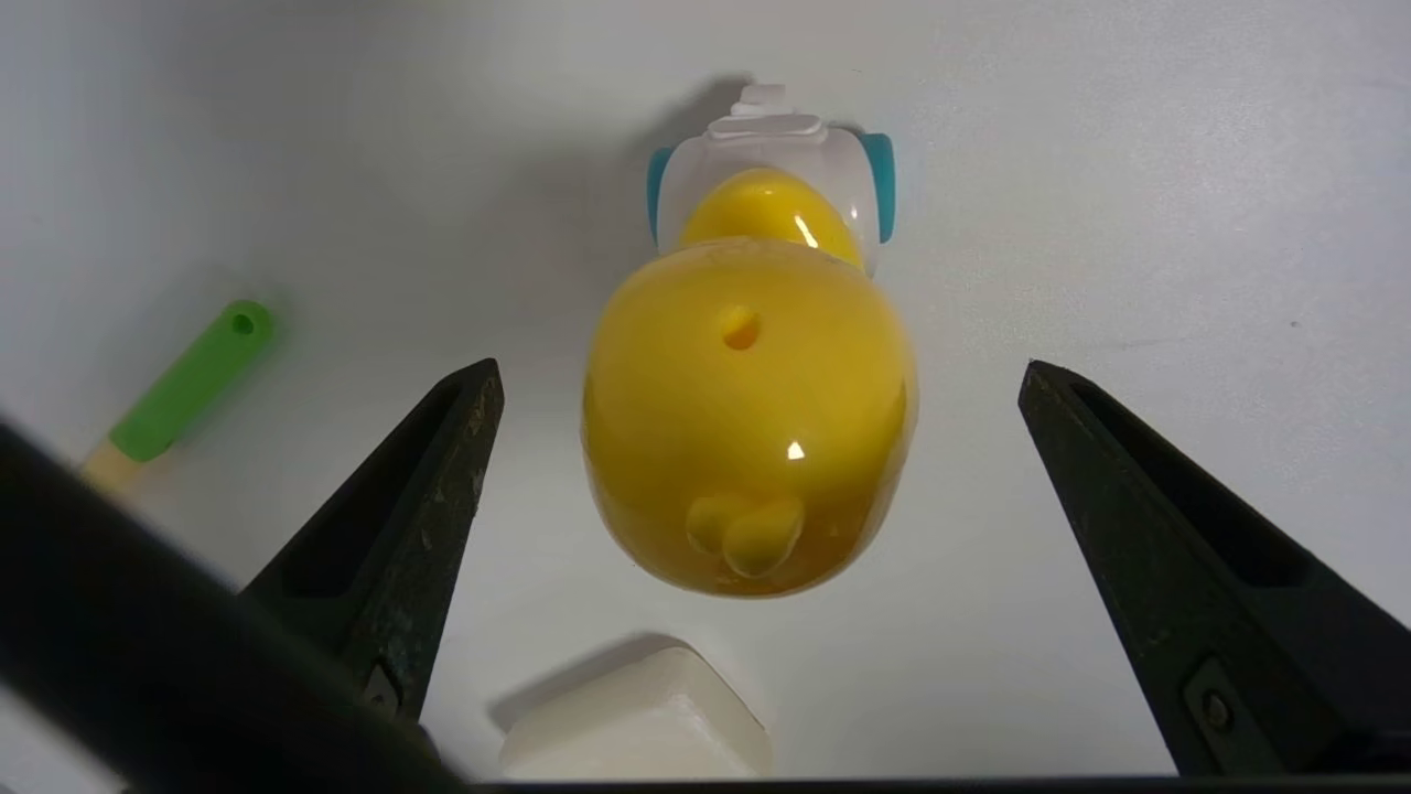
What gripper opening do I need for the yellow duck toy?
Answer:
4 centimeters.
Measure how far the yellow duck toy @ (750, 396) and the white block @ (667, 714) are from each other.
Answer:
18 centimeters.
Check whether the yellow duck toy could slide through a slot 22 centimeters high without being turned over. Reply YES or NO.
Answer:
YES.
